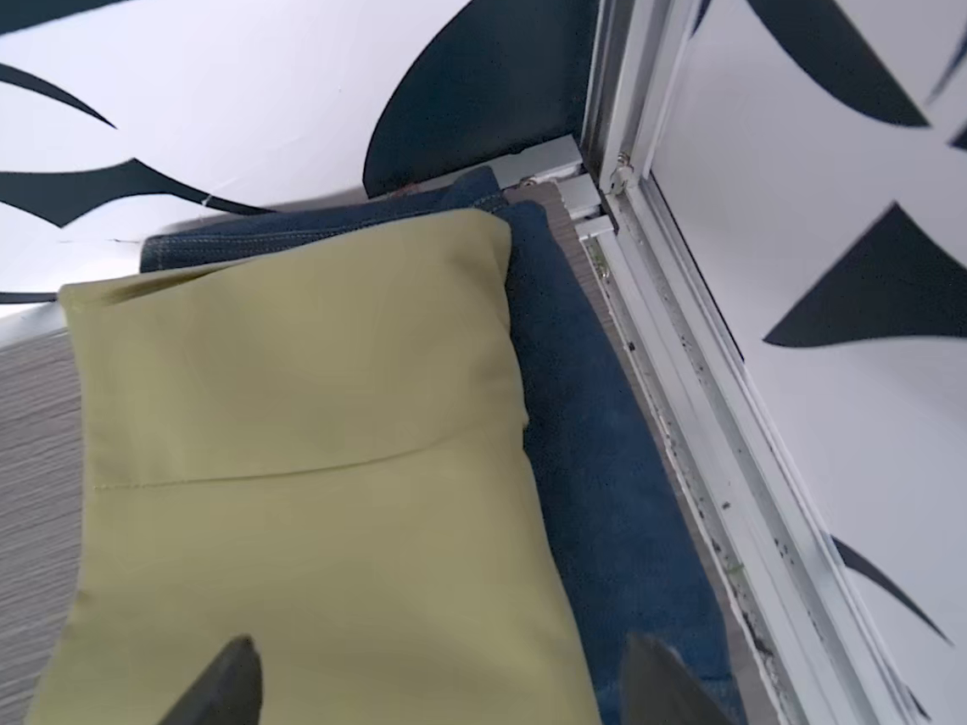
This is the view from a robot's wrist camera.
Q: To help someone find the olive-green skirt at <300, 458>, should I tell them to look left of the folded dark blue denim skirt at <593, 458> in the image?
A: yes
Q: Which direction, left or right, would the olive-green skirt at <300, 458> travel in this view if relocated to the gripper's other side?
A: right
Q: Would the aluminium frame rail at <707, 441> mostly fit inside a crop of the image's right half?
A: yes
